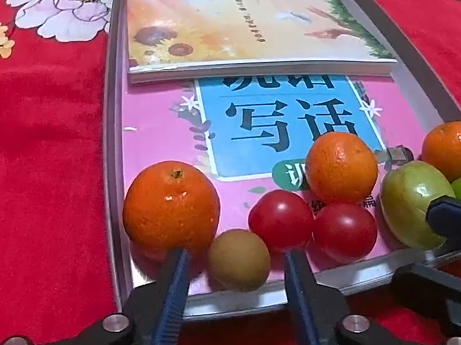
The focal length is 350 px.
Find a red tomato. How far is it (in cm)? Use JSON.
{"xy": [279, 219], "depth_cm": 14.5}
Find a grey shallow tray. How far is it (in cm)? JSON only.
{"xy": [431, 102], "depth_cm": 23.0}
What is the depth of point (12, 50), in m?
0.196
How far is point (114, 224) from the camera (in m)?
0.129
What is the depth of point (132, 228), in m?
0.127
